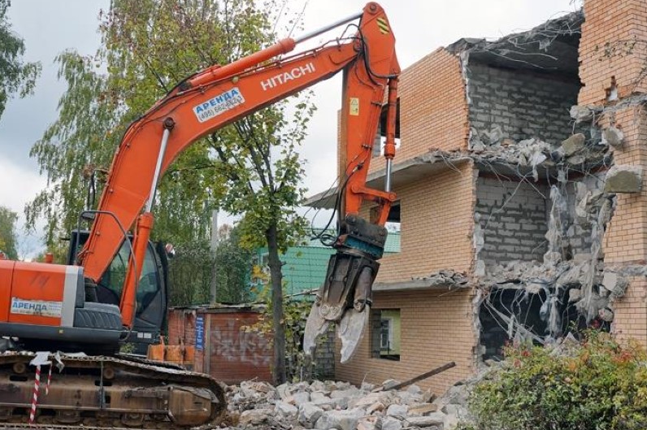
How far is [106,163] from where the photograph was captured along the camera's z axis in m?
26.0

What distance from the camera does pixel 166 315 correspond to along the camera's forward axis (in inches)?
441

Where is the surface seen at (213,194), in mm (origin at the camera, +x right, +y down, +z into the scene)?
(-2515, -464, 16759)

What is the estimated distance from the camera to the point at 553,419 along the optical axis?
22.3ft

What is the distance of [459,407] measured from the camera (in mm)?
11186

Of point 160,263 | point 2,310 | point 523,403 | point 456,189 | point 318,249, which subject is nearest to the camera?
point 523,403

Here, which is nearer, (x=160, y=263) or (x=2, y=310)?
(x=2, y=310)

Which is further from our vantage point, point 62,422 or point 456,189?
point 456,189

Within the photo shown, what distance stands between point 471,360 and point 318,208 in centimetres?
660

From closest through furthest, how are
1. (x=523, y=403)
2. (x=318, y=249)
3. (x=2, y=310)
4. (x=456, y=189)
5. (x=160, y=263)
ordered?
1. (x=523, y=403)
2. (x=2, y=310)
3. (x=160, y=263)
4. (x=456, y=189)
5. (x=318, y=249)

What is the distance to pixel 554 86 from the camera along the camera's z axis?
51.9 feet

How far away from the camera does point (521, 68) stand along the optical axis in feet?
50.6

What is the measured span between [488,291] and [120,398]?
702cm

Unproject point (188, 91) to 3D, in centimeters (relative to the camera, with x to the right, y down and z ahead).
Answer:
(-195, -179, 1062)

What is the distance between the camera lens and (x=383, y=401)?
12.4 m

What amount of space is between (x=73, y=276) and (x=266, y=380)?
9932 millimetres

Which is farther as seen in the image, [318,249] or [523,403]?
[318,249]

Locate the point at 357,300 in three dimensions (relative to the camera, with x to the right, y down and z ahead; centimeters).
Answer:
(41, 105, 915)

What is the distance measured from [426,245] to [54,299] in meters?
8.28

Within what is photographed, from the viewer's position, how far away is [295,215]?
1685cm

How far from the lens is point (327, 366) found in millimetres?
19341

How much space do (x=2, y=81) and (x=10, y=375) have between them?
47.6 feet

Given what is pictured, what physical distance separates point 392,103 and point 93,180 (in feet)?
17.2
